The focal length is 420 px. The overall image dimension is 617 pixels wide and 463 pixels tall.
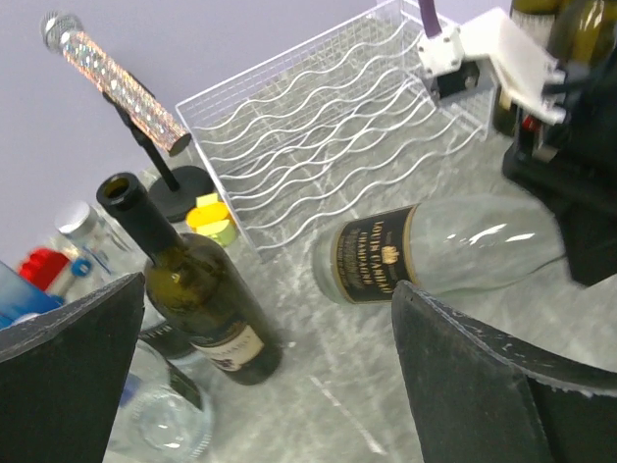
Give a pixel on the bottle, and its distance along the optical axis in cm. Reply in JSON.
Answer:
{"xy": [420, 247], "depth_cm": 32.6}

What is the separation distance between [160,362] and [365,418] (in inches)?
8.29

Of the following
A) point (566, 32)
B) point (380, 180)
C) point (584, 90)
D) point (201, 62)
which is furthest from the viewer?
point (201, 62)

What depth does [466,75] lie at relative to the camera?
0.231 metres

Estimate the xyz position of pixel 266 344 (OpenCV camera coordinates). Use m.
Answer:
(-0.044, 0.117, 0.435)

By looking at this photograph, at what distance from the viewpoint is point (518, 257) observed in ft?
1.041

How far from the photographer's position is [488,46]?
21.8 centimetres

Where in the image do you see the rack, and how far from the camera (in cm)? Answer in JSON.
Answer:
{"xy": [332, 115], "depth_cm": 73.0}

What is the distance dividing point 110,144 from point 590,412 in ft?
2.465

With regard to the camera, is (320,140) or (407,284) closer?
(407,284)

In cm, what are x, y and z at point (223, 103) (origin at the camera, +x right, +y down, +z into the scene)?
(-16.4, -24.5, 80.4)

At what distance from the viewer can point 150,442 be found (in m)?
0.411

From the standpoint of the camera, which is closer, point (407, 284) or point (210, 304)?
point (407, 284)

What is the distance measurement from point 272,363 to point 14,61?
0.523m

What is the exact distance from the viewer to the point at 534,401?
0.068m

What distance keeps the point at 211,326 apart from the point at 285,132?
449 mm

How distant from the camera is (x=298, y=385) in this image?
0.462 m

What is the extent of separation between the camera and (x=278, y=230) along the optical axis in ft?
1.972

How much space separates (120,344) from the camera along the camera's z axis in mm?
122
